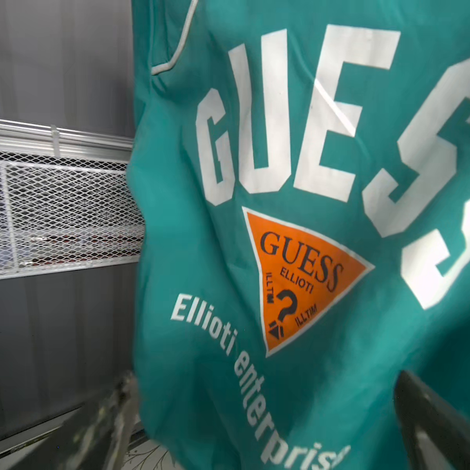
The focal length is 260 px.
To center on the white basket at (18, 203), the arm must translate left.
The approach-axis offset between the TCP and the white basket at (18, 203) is 19 cm.
